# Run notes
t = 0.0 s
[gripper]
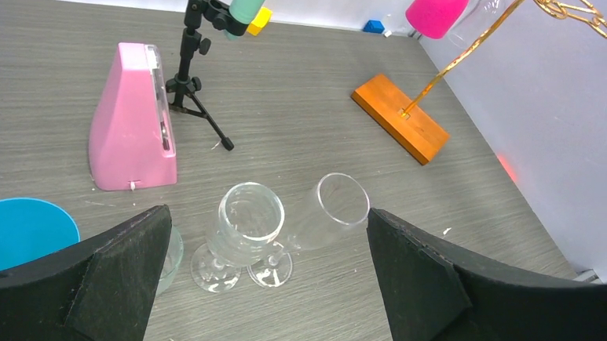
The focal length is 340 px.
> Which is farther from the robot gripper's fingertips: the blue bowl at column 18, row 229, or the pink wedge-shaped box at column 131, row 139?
the pink wedge-shaped box
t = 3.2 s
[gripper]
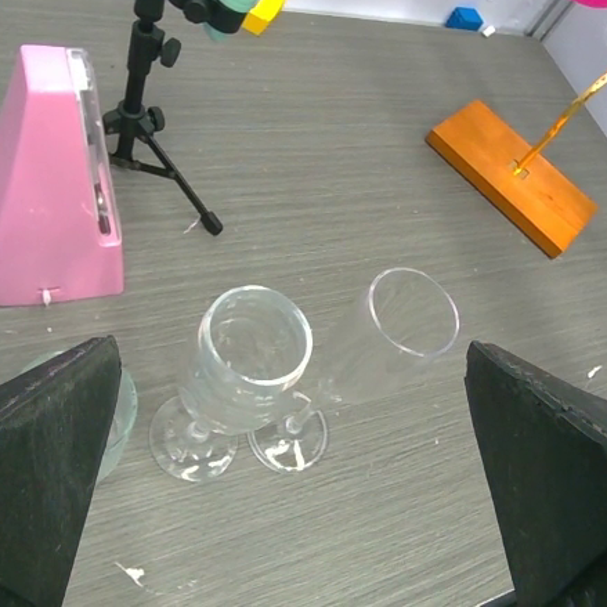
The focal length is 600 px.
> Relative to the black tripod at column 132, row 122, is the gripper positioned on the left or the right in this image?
right
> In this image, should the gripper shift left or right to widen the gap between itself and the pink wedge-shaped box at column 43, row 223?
right
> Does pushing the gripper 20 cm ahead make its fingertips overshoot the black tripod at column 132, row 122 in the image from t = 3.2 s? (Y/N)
N
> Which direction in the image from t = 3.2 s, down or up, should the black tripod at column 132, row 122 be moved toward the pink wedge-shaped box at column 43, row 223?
down
